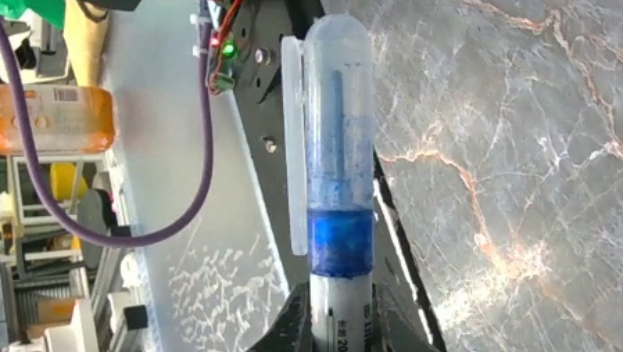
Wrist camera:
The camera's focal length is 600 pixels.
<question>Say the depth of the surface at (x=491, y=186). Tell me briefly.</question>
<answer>Estimated at 221 mm.</answer>
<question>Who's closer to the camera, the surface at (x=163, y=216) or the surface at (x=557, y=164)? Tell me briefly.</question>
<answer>Looks like the surface at (x=557, y=164).</answer>
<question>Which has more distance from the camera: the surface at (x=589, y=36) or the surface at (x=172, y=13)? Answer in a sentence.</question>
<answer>My answer is the surface at (x=172, y=13).</answer>
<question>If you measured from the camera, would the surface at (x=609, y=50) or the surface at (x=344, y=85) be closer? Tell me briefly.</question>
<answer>Going with the surface at (x=344, y=85).</answer>
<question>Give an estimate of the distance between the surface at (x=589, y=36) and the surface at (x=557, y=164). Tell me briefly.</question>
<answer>Estimated: 41 mm.</answer>
